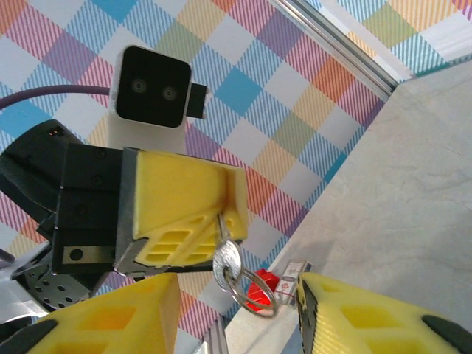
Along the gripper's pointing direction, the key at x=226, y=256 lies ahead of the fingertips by 0.7 centimeters.
